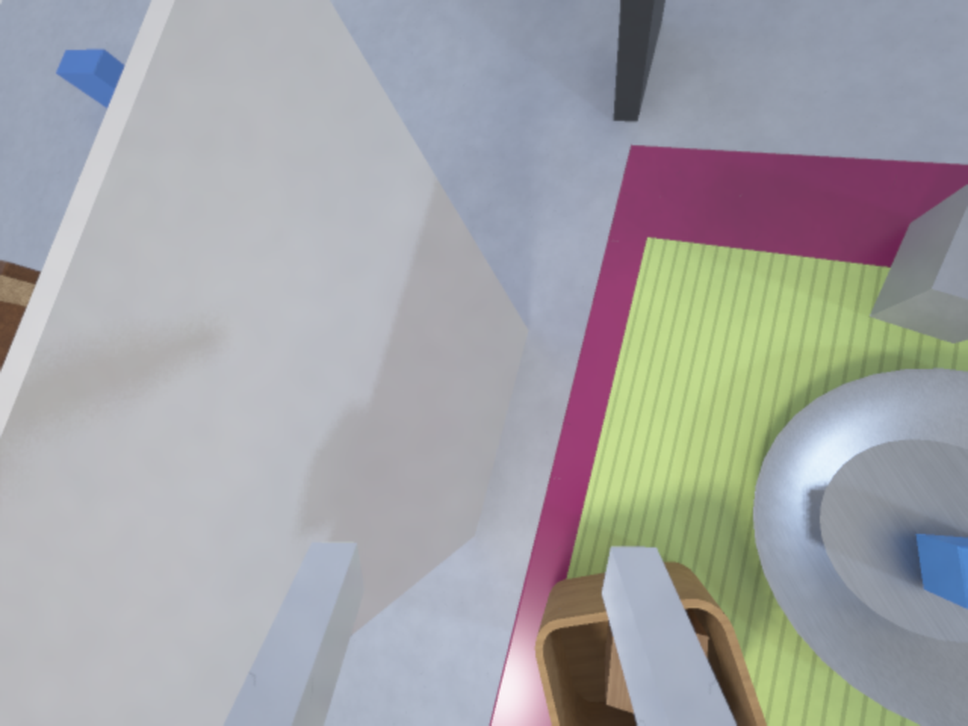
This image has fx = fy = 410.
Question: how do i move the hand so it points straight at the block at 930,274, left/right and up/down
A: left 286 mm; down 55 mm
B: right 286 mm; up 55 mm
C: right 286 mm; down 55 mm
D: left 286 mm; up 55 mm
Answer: B

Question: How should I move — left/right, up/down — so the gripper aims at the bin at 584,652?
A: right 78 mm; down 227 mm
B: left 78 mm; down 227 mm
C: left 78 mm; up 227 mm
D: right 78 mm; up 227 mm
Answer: A

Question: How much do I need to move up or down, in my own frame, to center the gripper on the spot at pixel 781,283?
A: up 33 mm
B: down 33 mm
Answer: A

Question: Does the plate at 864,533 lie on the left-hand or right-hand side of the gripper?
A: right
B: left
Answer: A

